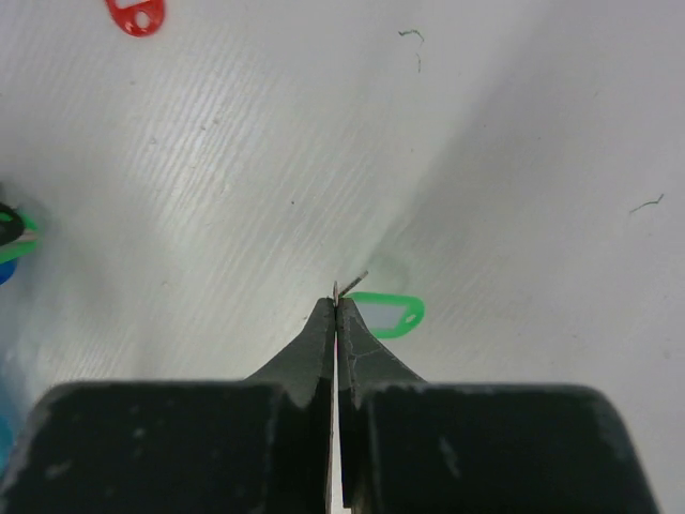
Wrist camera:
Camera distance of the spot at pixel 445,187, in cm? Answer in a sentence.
The z-distance from the camera to the spot at pixel 445,187 is 19.3 centimetres.

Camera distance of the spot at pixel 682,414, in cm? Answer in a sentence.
The z-distance from the camera to the spot at pixel 682,414 is 22.9 centimetres.

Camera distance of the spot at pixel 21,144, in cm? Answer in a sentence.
The z-distance from the camera to the spot at pixel 21,144 is 18.5 centimetres.

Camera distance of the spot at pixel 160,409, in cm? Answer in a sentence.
The z-distance from the camera to the spot at pixel 160,409 is 3.3 centimetres.

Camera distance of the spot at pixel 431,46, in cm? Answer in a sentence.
The z-distance from the camera to the spot at pixel 431,46 is 17.7 centimetres.

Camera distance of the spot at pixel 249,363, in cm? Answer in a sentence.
The z-distance from the camera to the spot at pixel 249,363 is 21.6 centimetres.

